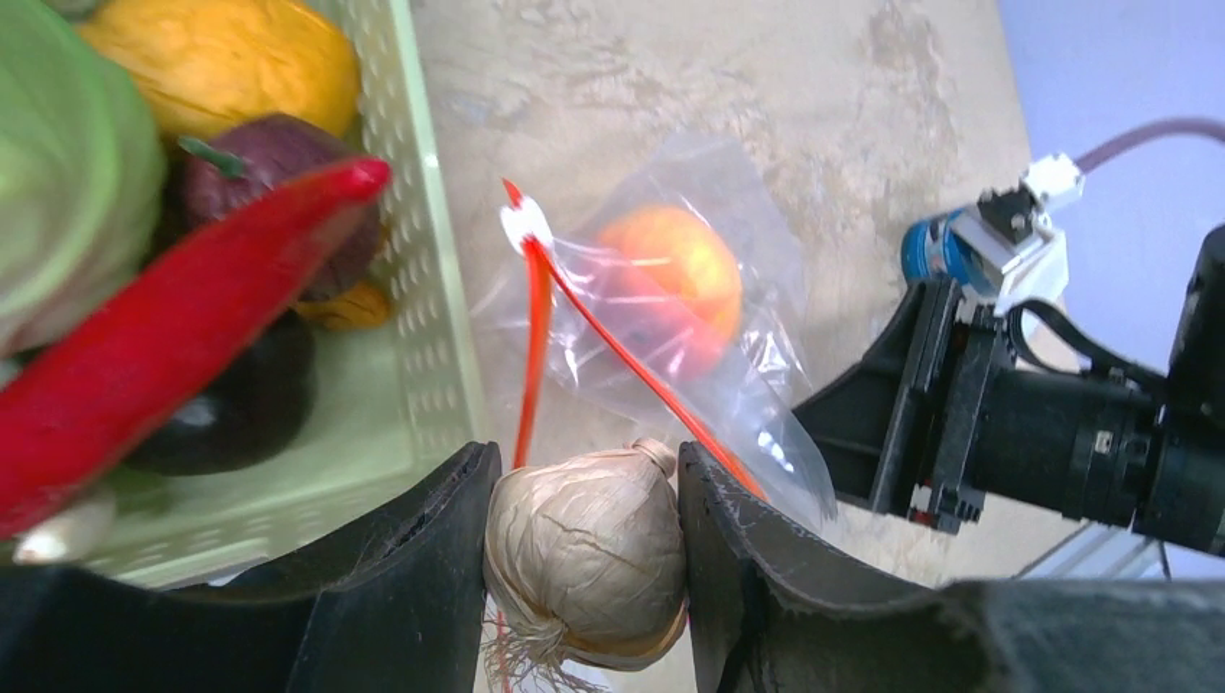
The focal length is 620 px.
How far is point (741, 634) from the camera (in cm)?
7.5
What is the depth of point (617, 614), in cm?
11.8
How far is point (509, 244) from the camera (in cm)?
28.9
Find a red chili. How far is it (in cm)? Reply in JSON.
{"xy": [188, 332], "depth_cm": 14.1}
